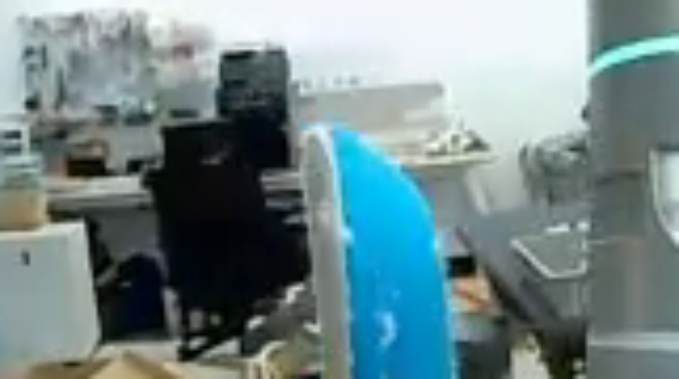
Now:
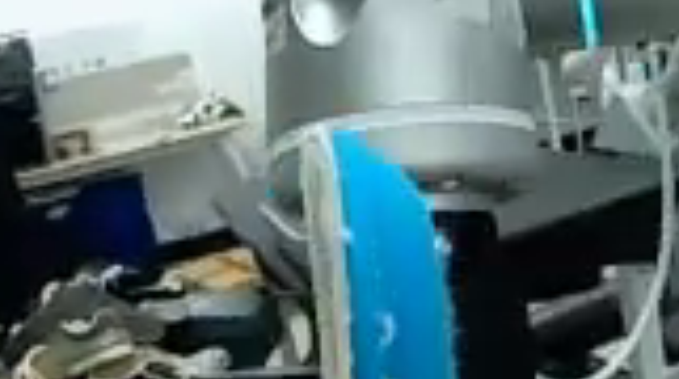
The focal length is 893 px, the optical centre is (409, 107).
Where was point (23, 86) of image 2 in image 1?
[276, 94]
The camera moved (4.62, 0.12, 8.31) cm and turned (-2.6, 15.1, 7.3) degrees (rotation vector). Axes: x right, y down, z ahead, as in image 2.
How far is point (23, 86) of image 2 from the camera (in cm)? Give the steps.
In image 1: (276, 94)
Lens distortion: too large to triangulate
Depth ≈ 424.0 cm
